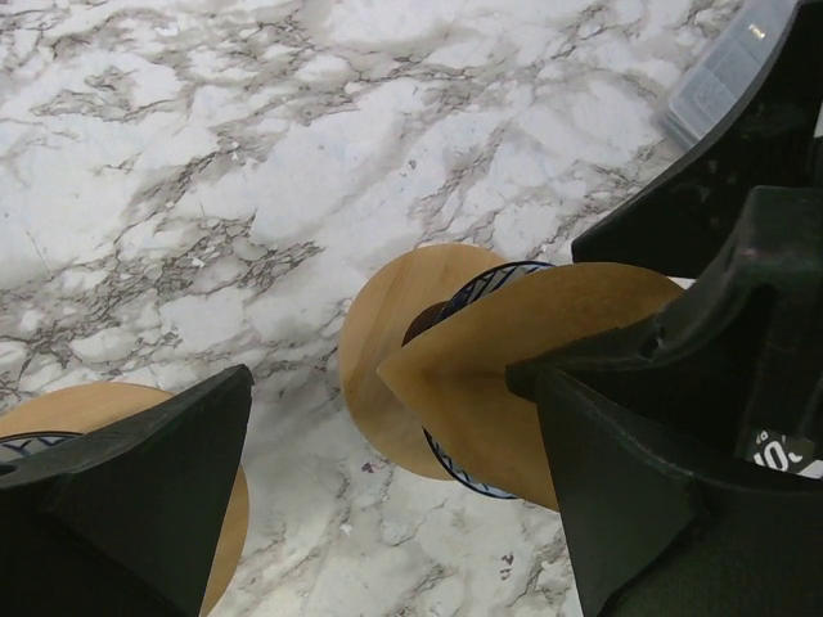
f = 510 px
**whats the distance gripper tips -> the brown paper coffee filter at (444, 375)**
2.5 cm

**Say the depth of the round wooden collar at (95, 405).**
21.4 cm

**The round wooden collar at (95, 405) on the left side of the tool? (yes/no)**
Yes

